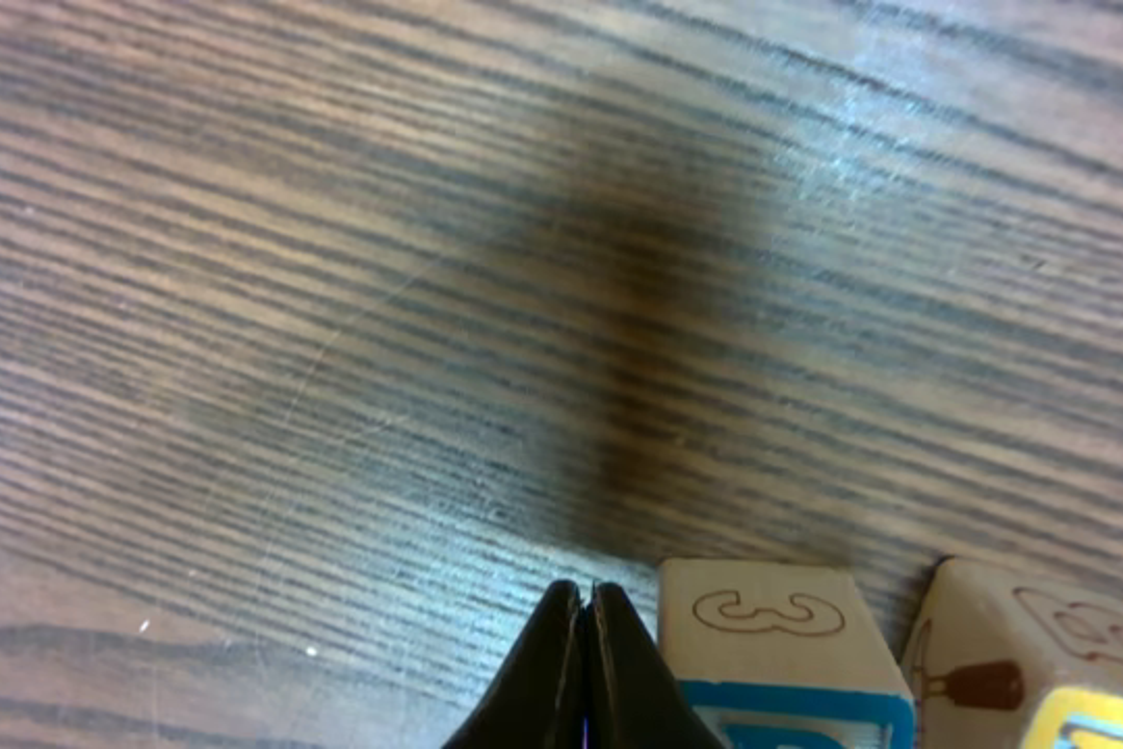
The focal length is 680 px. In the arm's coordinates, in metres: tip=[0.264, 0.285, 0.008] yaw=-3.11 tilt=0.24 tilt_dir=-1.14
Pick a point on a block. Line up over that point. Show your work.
Block: pixel (1042, 668)
Where the gripper would land: (591, 564)
Offset right in the image ≈ 0.054 m
Offset up in the image ≈ 0.004 m
Image right, in the arm's axes = (cos(yaw), sin(yaw)) = (cos(-3.11), sin(-3.11)) = (-1.000, -0.032)
Image up, in the arm's axes = (-sin(yaw), cos(yaw)) = (0.032, -1.000)
Move = offset right × image right + offset up × image up = 0.054 × (-1.000, -0.032) + 0.004 × (0.032, -1.000) = (-0.054, -0.006) m
Goal = tip + move = (0.264, 0.285) + (-0.054, -0.006) = (0.210, 0.279) m
Distance to move = √((-0.054)² + (-0.006)²) = 0.054 m
Lined up before the move (within 0.02 m)? 0.054 ≥ 0.02, so no
